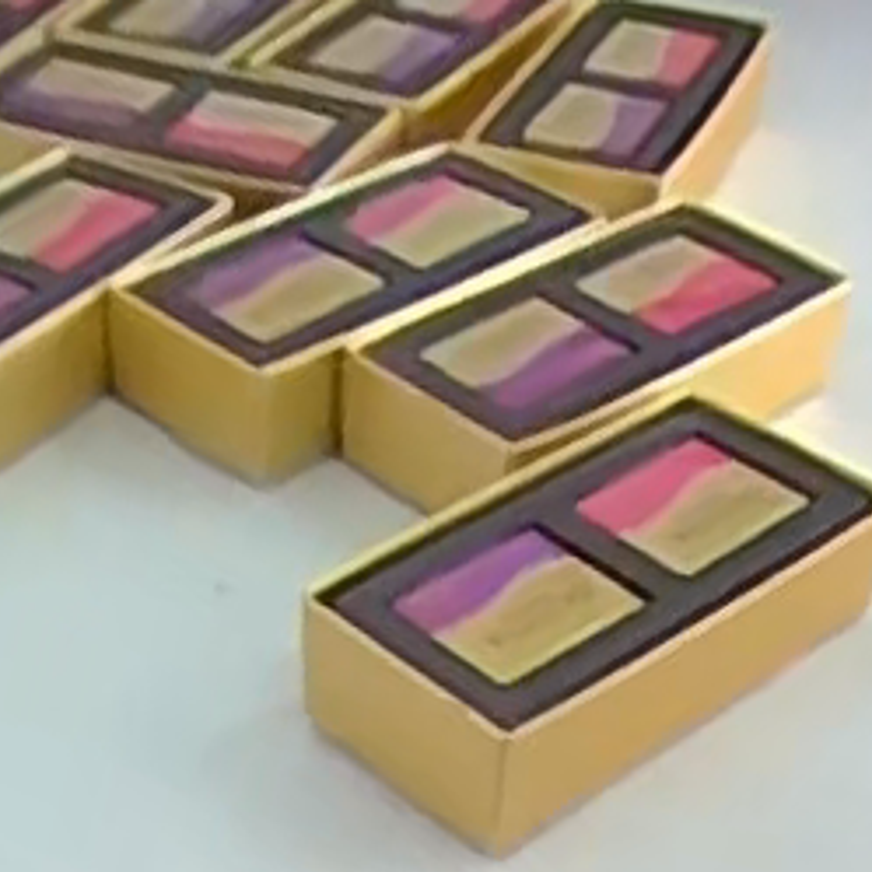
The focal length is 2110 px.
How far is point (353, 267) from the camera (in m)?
0.500
